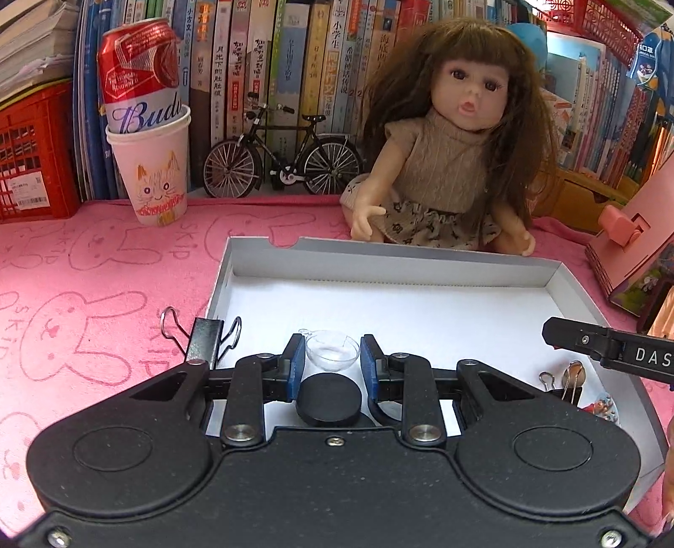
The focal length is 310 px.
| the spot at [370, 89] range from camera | 25.8 cm |
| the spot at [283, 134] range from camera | 31.4 cm |
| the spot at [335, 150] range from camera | 32.2 cm |
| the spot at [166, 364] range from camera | 16.1 cm |
